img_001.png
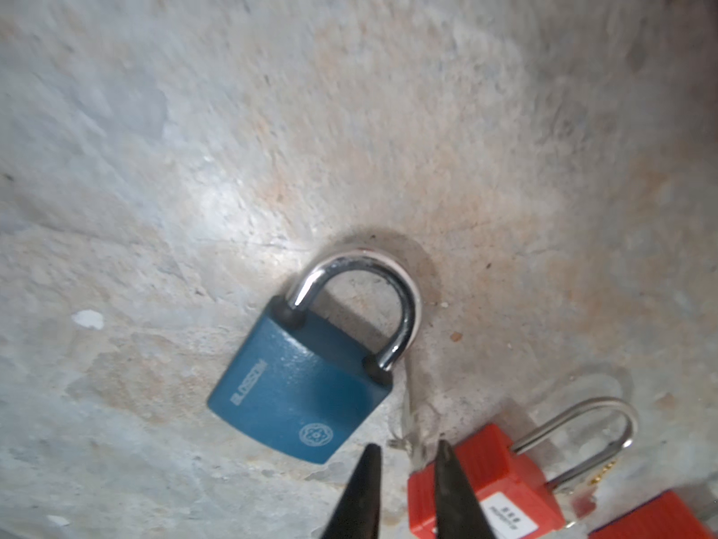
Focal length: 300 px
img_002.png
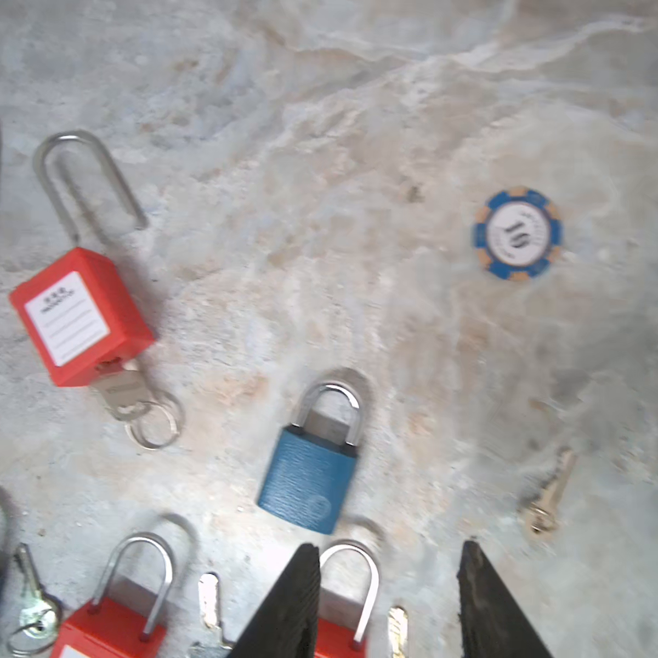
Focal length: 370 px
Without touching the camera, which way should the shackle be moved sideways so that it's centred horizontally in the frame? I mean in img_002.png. right
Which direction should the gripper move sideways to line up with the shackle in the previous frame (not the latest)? right
